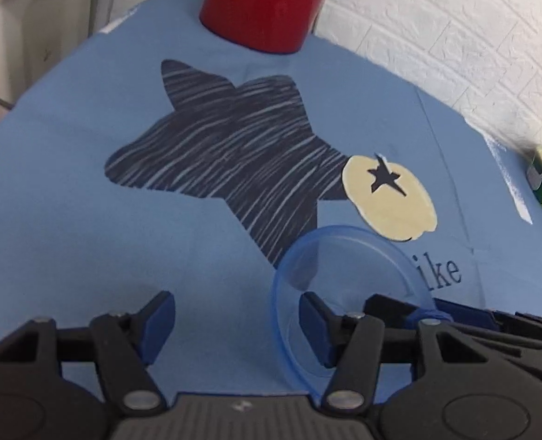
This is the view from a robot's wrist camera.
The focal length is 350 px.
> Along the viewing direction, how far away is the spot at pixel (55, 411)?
4.8cm
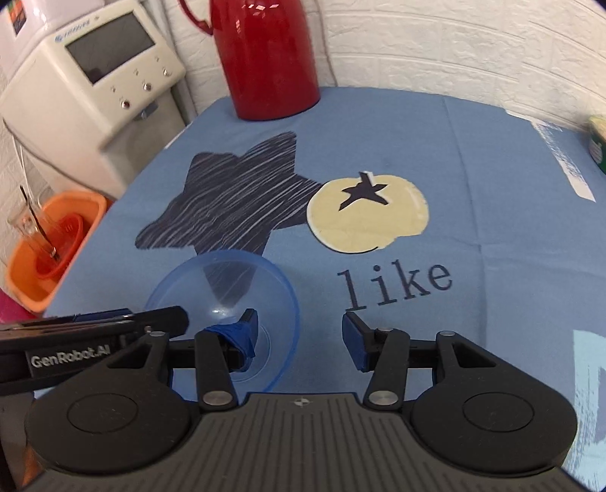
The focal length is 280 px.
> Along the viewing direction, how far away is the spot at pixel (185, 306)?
17.7cm
